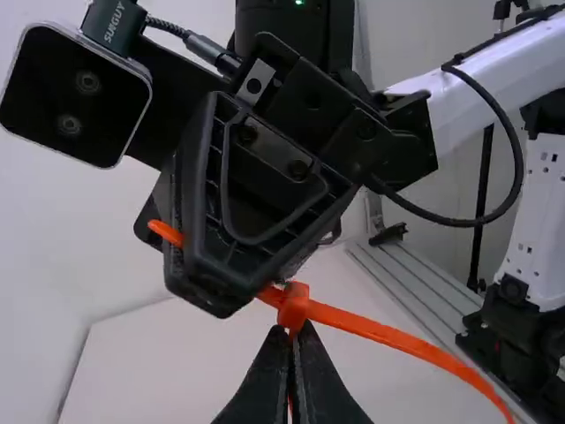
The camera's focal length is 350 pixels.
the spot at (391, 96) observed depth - 10.1 inches
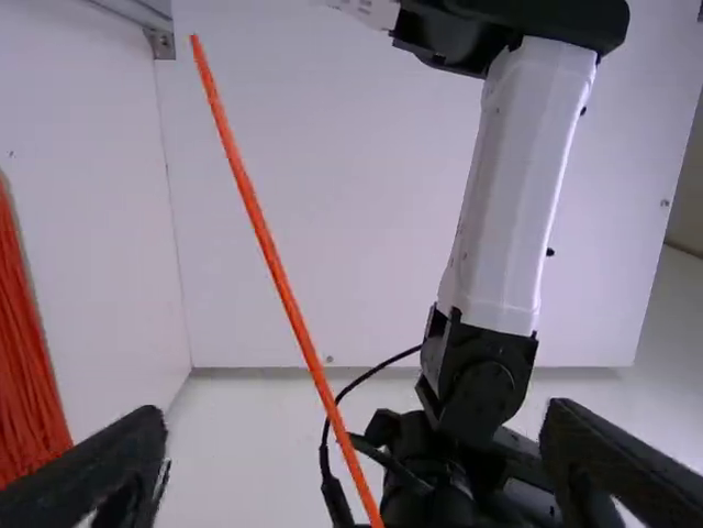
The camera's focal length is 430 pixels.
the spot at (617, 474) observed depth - 2.7 inches
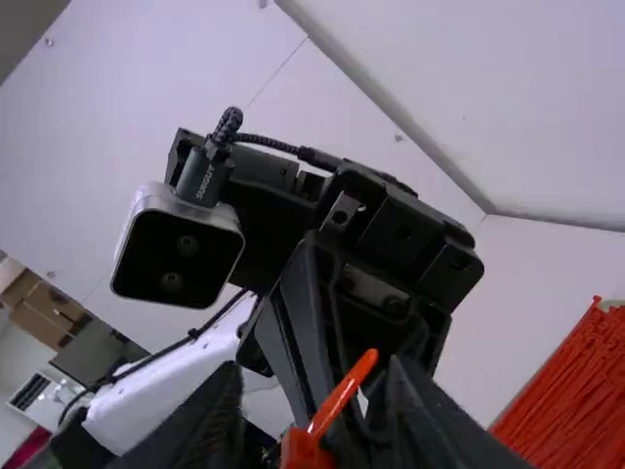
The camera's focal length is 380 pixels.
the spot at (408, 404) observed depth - 3.0 inches
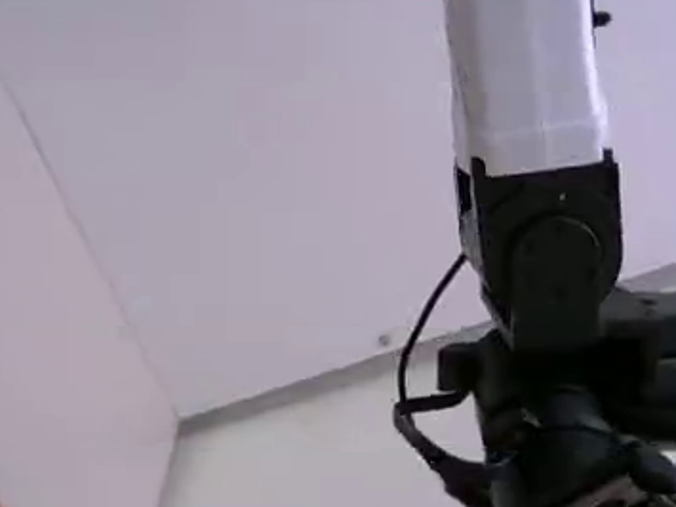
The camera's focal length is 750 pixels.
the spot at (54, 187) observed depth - 33.8 inches
